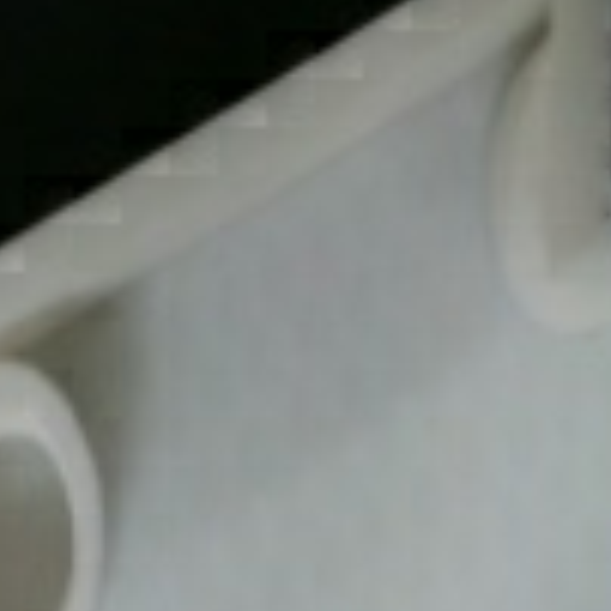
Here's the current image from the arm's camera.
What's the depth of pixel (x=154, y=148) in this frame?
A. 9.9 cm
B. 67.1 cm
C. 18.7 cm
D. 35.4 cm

C. 18.7 cm

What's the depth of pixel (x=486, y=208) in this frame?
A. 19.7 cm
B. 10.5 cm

A. 19.7 cm

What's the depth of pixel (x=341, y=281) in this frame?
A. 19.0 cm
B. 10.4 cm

A. 19.0 cm

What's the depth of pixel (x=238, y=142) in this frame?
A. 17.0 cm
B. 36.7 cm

A. 17.0 cm

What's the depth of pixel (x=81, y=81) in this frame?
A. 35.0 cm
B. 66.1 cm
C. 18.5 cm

C. 18.5 cm

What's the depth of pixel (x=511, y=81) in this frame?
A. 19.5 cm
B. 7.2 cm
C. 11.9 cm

A. 19.5 cm

